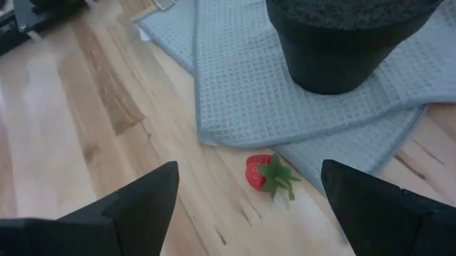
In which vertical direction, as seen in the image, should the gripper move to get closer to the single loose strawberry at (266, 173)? down
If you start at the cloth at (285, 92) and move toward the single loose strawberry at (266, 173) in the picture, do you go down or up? down
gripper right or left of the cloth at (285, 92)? left
